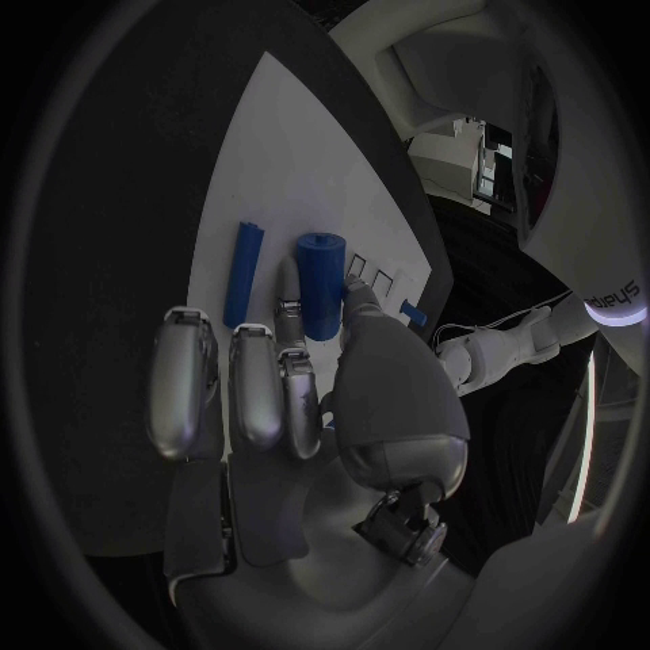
**Question:** How far from the thick blue cylinder at column 320, row 283 is the spot at column 222, row 304 (m)?
**Answer:** 0.064

**Question:** Estimate the depth separation of the thick blue cylinder at column 320, row 283 relative to the thin blue rod at column 241, row 270. I need it in m.
**Answer:** 0.023

**Question:** Is the distance from the camera to the spot at column 306, row 313 smaller than the distance from the camera to the spot at column 220, row 157?
**Answer:** no

**Question:** Determine the distance from the spot at column 306, row 313 to the thin blue rod at column 241, row 270. I need it in m.
**Answer:** 0.052

**Question:** Looking at this photo, what's the depth of the spot at column 266, row 180 (m)?
**Answer:** 0.093

**Question:** Determine whether the spot at column 267, row 203 or the spot at column 394, row 243 is closer to the camera.
**Answer:** spot at column 267, row 203

**Question:** Estimate how far from the lens the spot at column 382, row 134 is. I need it in m.
**Answer:** 0.129

**Question:** The spot at column 222, row 304 — depth (m)?
**Answer:** 0.107

